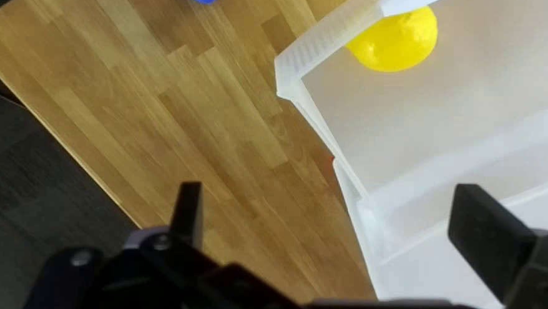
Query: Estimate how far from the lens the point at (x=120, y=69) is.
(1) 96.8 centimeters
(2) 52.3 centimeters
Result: 2
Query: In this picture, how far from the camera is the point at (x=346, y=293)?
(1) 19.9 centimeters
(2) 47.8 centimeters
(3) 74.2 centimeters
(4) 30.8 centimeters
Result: 3
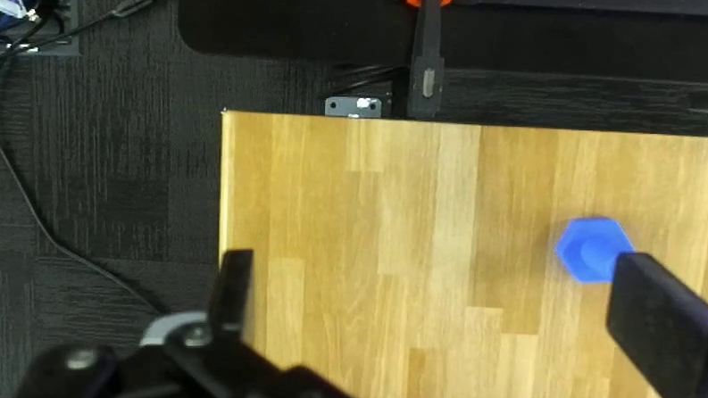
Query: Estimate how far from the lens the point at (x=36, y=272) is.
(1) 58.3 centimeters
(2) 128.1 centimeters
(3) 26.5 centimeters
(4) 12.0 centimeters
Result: 2
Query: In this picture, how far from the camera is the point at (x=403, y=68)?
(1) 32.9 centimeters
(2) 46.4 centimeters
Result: 2
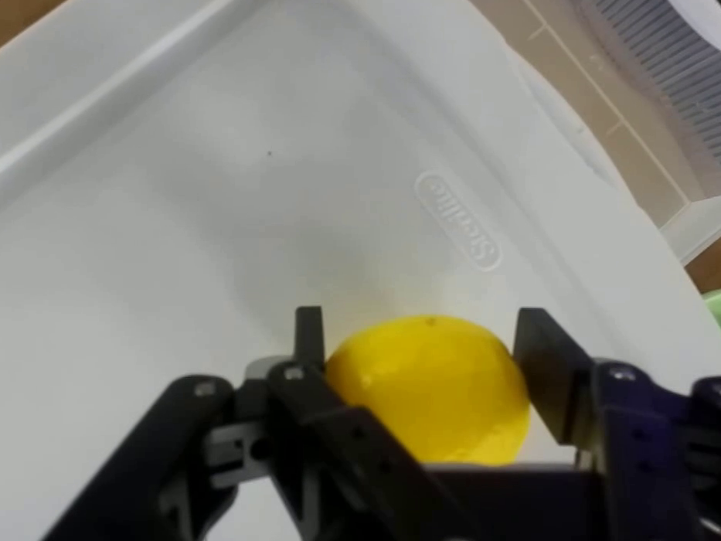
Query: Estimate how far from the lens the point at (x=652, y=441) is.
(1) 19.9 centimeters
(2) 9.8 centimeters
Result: 2
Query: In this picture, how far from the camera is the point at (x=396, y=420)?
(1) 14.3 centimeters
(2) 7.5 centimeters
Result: 1
